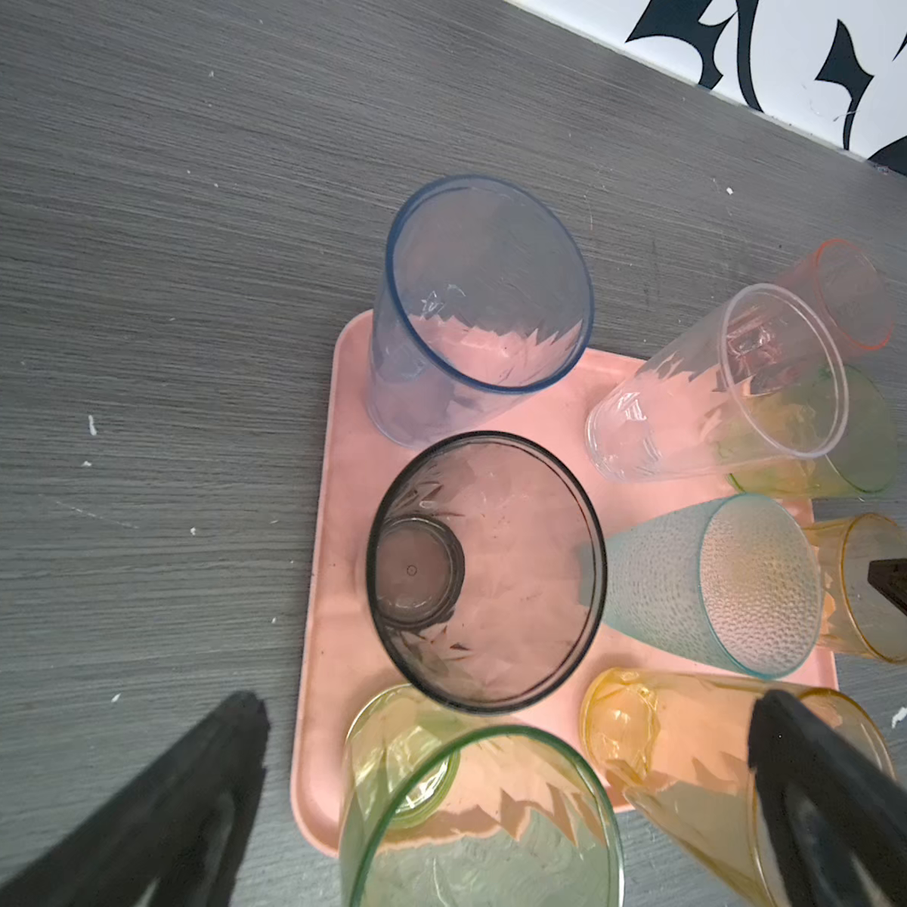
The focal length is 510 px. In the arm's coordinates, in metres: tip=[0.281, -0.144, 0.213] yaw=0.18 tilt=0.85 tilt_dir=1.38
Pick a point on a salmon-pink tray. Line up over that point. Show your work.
Salmon-pink tray: pixel (347, 672)
Going straight down, the gripper lands at: (418, 684)
Gap right in the image ≈ -0.002 m
Gap up in the image ≈ -0.009 m (as if seen from straight overhead; perspective puts the point's pixel above the landing spot)
Image right, in the arm's axes = (cos(yaw), sin(yaw)) = (cos(0.18), sin(0.18)) = (0.984, 0.179)
Image up, in the arm's axes = (-sin(yaw), cos(yaw)) = (-0.179, 0.984)
Move = gap right × image right + gap up × image up = -0.002 × (0.984, 0.179) + (-0.009) × (-0.179, 0.984) = (0.000, -0.009) m
Target = tip + move = (0.281, -0.144) + (0.000, -0.009) = (0.281, -0.153) m
Length of the move = √(0.000² + (-0.009)²) = 0.009 m
Already lined up (within 0.02 m)? 0.009 < 0.02, so yes
